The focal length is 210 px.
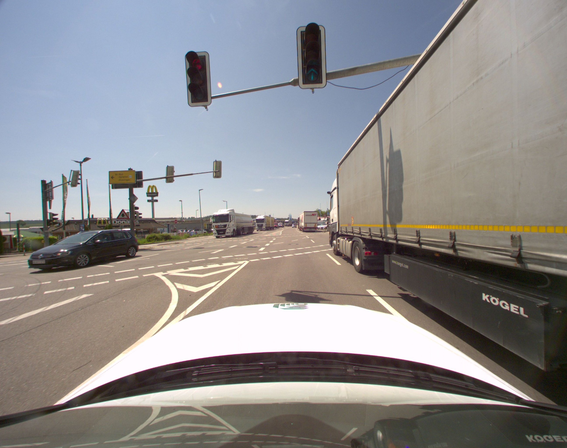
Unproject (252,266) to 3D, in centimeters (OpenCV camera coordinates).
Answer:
(-125, 158, 764)

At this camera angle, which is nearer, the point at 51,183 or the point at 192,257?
the point at 192,257

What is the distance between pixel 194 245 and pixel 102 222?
105 ft

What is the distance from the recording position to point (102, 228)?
121ft

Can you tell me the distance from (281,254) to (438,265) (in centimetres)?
806

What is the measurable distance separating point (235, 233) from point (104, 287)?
24.0 metres

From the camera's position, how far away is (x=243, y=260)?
8.94 meters

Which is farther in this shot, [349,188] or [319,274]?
[349,188]

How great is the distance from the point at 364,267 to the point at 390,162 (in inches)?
116

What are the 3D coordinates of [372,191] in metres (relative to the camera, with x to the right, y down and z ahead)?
(2.10, -0.76, 5.22)

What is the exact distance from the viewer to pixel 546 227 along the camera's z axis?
5.52 ft

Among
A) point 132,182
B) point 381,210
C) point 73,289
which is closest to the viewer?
point 381,210

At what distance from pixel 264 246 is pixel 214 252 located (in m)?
3.71

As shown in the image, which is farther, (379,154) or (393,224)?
(379,154)

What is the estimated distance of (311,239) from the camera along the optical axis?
2020 cm

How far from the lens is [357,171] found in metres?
6.35

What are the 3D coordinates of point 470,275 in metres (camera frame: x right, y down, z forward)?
(2.28, 0.65, 2.65)

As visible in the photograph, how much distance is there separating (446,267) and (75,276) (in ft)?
34.3

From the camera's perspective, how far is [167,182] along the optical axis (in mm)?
16485

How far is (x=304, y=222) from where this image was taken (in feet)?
127

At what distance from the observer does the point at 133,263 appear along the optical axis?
358 inches

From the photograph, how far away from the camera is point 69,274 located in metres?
7.43

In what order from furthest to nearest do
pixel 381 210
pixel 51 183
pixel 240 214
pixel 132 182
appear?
pixel 240 214, pixel 51 183, pixel 132 182, pixel 381 210
